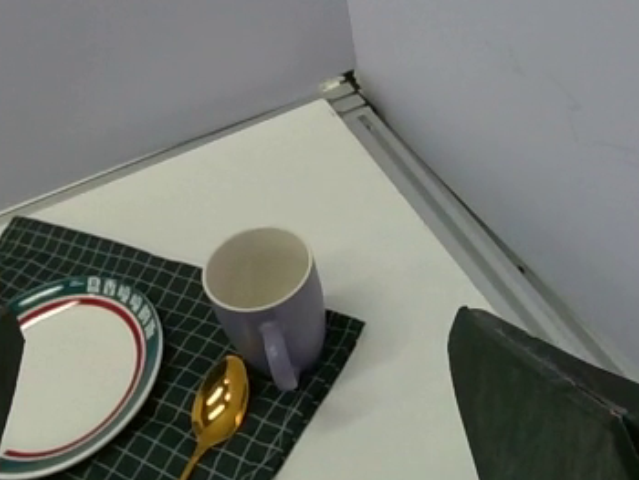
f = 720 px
1. Where is the spoon seen at x=181, y=479 left-right relative to the gripper fingers, and how far? (in cm) Just the number. Count right as positive.
-3.5
2. Range to the spoon seen at x=181, y=479? (in cm) Just the number.
51.0
